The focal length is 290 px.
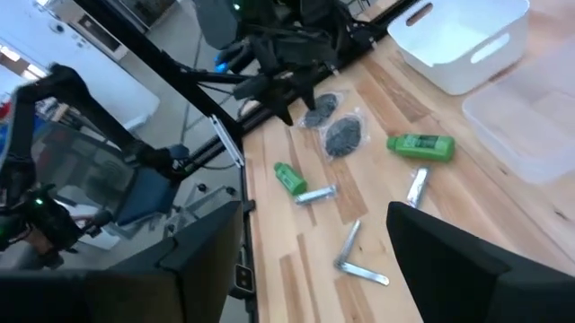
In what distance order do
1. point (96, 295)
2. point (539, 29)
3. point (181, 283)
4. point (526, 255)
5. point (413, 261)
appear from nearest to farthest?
point (96, 295)
point (181, 283)
point (413, 261)
point (526, 255)
point (539, 29)

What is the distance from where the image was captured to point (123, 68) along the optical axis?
440.9 cm

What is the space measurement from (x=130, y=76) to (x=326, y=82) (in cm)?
453.9

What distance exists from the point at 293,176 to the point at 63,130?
6.258 ft

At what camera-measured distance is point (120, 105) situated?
430.5 centimetres

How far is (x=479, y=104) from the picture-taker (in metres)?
0.443

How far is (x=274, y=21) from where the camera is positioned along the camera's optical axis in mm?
424

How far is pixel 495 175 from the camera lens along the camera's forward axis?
37.8 centimetres

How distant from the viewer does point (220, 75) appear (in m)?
0.703

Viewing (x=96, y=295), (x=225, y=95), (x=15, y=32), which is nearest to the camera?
(x=96, y=295)

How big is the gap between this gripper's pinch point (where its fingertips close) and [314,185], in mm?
453

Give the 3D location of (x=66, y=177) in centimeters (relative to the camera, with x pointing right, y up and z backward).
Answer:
(-139.4, -8.8, -182.0)

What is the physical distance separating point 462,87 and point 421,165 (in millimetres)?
147

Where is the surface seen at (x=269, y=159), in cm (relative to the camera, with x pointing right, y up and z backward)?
(-4.0, 1.0, -69.1)

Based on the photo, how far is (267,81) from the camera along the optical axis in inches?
16.74

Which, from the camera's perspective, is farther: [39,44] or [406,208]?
[39,44]

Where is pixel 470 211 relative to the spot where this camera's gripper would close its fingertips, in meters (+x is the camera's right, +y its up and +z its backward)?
(0.226, -0.043, -0.262)

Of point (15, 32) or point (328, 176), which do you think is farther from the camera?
point (15, 32)

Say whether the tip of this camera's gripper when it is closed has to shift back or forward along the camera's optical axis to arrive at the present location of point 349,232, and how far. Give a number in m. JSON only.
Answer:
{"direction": "forward", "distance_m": 0.344}

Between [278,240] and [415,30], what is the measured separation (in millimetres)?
485

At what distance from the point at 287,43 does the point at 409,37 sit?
0.289 m

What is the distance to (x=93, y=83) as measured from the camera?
406.0 cm

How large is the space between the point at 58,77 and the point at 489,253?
83.8cm

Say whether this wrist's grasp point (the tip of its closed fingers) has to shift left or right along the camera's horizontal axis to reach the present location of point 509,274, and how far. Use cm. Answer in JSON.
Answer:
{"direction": "right", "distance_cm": 3.4}

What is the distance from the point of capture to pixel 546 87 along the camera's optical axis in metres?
0.400

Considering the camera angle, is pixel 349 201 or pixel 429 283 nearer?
pixel 429 283

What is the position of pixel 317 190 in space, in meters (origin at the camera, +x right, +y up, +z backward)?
(0.056, -0.050, -0.534)
